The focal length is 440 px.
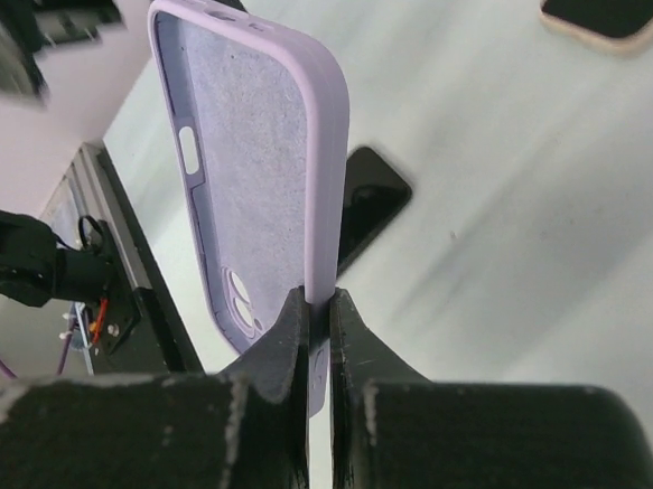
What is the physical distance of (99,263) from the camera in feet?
1.769

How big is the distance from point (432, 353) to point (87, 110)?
69.4cm

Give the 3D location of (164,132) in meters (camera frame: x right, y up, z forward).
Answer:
(-0.217, 0.150, 0.583)

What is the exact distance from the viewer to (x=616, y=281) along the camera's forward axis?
0.759 ft

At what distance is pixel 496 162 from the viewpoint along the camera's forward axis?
11.37 inches

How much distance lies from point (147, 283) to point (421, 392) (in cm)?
53.8

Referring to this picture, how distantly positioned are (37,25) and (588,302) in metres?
0.309

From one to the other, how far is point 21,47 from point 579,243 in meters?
0.271

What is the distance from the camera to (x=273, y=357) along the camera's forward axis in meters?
0.087

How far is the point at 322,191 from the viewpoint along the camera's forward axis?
0.108 metres

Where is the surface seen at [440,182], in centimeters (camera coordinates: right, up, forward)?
(8.1, 4.4, 31.1)

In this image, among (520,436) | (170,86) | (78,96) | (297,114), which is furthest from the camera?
(78,96)

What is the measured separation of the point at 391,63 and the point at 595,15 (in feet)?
0.495

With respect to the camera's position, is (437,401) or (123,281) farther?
(123,281)

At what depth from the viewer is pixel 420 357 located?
0.288 metres

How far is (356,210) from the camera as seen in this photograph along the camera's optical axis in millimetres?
342

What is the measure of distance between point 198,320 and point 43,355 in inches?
14.34

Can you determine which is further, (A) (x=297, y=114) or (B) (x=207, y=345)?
(B) (x=207, y=345)

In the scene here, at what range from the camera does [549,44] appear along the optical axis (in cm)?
28.7

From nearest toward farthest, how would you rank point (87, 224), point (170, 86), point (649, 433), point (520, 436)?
point (520, 436)
point (170, 86)
point (649, 433)
point (87, 224)

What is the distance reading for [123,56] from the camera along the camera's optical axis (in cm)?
69.0

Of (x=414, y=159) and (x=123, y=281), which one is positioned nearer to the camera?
(x=414, y=159)

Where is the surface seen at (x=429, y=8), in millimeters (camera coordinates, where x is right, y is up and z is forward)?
(84, 193, 357)
